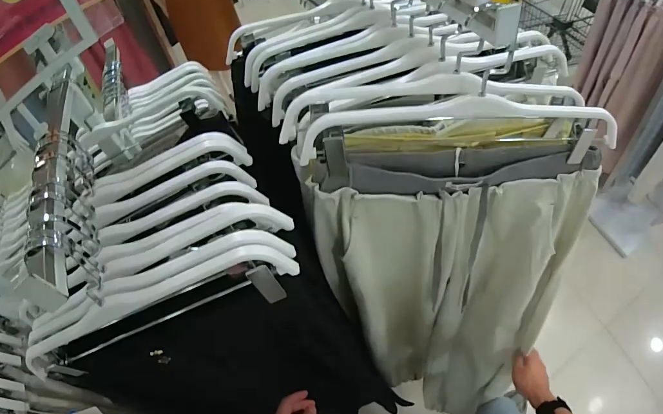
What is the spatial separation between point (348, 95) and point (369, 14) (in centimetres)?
16.4

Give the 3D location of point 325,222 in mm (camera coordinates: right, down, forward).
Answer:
(-7, 18, 482)

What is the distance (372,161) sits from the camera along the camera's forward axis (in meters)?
0.422

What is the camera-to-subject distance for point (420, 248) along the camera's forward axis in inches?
21.40

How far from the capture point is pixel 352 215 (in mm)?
473

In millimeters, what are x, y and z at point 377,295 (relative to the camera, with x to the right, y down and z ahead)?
(71, 139, 612)

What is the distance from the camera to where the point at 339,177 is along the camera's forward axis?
0.432 metres

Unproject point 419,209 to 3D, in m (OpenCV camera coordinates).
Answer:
(0.108, 0.003, 0.480)

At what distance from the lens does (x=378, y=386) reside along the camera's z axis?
0.882 m

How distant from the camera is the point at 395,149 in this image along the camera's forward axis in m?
0.419

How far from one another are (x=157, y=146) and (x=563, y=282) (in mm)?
1561

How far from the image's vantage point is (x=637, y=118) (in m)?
1.146

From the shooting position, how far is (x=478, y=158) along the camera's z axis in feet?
1.367

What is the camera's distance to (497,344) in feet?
2.128
